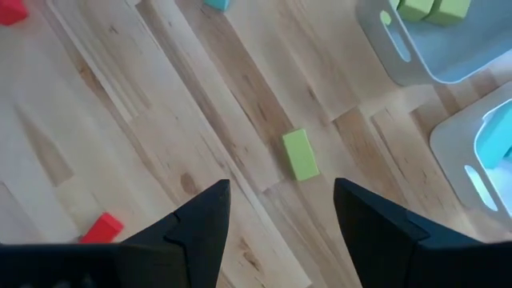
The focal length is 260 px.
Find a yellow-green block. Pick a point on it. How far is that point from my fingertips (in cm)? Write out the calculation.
Where the fingertips would meet: at (286, 189), depth ≈ 10.9 cm
Yellow-green block: at (300, 154), depth ≈ 31.9 cm
Forward = object depth − fingertip depth = 31.9 − 10.9 = 21.0 cm
Right of the fingertips ≈ 3.8 cm
Down from the fingertips ≈ -0.6 cm
Straight-line distance = √(forward² + right² + down²) = √(21.0² + 3.8² + (-0.6)²) = 21.3 cm
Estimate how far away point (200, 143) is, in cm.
33.0
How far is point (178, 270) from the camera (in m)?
0.057
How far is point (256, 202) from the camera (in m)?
0.338
